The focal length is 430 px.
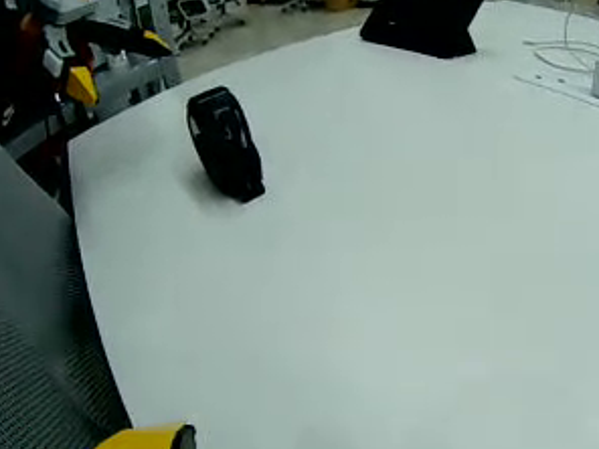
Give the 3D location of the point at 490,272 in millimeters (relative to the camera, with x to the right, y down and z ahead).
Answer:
(127, 32, 265)

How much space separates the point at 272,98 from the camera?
583mm

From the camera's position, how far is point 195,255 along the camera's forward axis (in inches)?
13.50

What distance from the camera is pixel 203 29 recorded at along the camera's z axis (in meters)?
4.279

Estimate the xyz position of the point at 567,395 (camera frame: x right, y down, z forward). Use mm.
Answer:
(136, 94, 182)

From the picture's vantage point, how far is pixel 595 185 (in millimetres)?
314

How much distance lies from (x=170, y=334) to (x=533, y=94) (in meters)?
0.498

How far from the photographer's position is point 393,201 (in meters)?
0.348

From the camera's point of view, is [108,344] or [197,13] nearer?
[108,344]

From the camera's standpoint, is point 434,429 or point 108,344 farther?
point 108,344

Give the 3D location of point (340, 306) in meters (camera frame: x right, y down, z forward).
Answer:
(0.026, 0.052, 0.271)

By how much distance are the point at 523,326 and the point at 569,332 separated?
0.030 m

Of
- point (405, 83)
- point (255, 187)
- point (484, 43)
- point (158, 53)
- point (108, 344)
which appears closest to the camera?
point (108, 344)

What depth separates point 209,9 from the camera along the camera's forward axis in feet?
13.525

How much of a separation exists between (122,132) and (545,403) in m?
0.625

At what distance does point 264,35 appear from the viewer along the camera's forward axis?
3809 millimetres

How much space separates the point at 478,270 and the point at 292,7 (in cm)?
494.4

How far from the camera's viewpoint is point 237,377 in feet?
0.805

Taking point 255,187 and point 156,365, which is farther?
point 255,187

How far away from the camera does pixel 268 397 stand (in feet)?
0.754

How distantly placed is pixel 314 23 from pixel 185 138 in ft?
12.654

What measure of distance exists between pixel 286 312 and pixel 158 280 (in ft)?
0.388

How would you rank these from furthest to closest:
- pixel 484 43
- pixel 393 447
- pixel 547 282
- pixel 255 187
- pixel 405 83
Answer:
pixel 484 43
pixel 405 83
pixel 255 187
pixel 547 282
pixel 393 447
